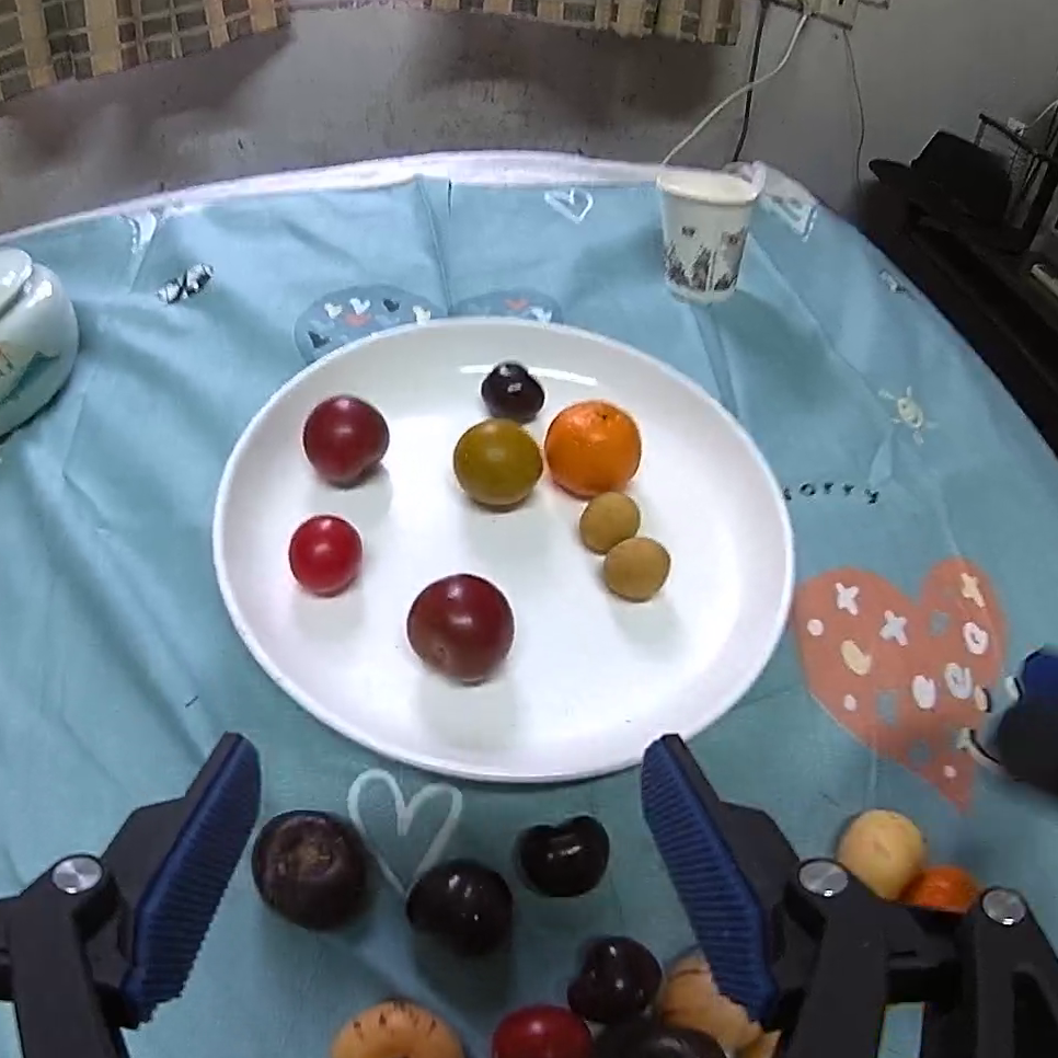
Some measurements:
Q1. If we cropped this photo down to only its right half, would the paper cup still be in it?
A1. Yes.

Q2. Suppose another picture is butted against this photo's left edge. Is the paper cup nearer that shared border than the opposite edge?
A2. No.

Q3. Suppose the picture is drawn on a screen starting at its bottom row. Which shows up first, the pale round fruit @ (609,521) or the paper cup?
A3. The pale round fruit.

